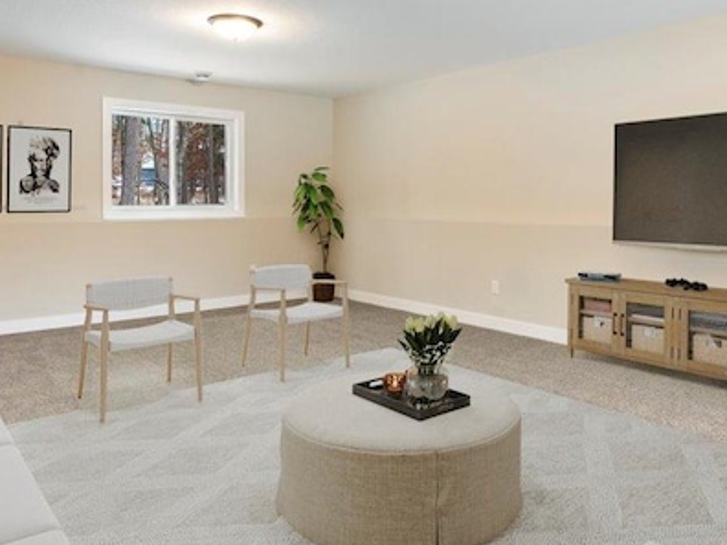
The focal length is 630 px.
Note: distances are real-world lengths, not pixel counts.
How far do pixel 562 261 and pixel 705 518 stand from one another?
10.3 ft

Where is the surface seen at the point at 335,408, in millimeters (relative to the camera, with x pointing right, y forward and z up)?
(-105, 2493, -511)

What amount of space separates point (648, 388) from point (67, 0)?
456 centimetres

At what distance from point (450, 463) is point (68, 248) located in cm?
514

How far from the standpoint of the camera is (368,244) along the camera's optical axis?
24.8 ft

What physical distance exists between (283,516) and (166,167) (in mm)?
5224

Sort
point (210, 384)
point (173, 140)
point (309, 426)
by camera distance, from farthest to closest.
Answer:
point (173, 140), point (210, 384), point (309, 426)

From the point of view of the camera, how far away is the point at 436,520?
7.19ft

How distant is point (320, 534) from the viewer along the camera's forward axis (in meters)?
2.29

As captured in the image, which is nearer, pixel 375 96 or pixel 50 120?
pixel 50 120

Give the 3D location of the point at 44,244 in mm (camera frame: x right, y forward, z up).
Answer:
(-2974, 6048, 278)

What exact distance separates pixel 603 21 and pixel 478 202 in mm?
2231

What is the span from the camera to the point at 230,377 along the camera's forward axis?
439cm

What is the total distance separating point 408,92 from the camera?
6823 millimetres

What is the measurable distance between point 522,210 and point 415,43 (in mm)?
1819

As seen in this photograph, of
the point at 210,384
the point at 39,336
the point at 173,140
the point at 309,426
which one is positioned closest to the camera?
the point at 309,426

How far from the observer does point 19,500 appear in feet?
5.92

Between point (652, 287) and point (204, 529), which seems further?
point (652, 287)

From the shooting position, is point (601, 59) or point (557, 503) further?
point (601, 59)

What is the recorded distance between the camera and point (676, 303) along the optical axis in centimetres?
419

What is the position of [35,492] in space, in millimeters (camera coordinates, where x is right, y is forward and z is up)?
(-915, 1886, -608)

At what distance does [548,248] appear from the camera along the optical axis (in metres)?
5.50

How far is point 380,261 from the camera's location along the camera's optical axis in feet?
24.2
